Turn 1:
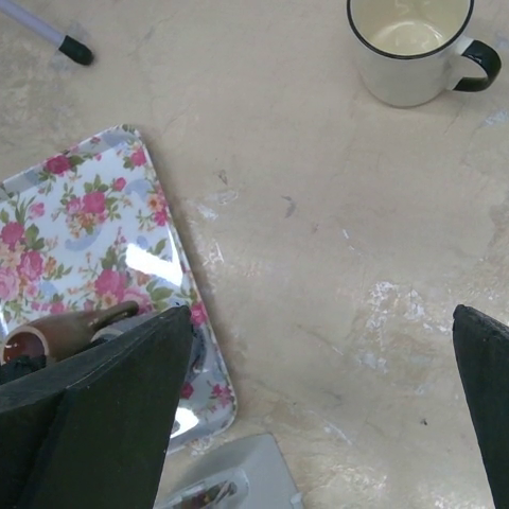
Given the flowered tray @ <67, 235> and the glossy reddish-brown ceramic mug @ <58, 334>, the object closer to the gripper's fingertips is the glossy reddish-brown ceramic mug.
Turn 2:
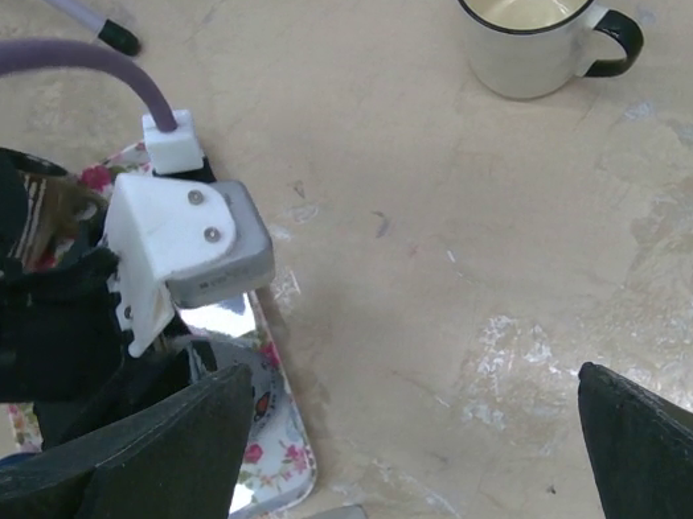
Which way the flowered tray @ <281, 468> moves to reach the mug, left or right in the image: right.
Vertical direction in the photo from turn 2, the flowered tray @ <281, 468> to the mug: up.
